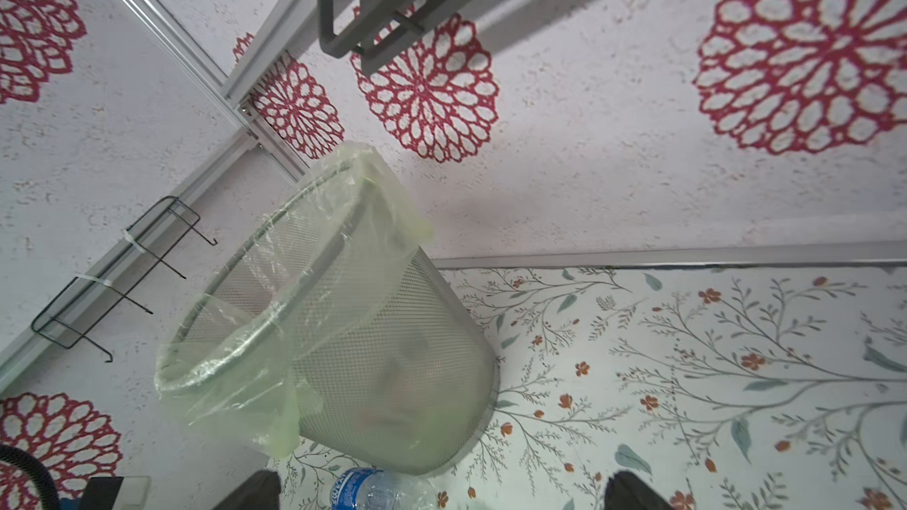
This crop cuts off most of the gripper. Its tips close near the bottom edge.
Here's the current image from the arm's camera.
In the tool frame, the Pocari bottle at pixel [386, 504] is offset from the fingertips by 2.7 inches to the left, 10.9 inches down and 7.2 inches forward.
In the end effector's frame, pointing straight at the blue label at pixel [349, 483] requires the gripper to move down.
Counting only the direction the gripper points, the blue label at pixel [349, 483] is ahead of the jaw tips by 8.2 inches.
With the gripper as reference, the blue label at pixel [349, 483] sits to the left.
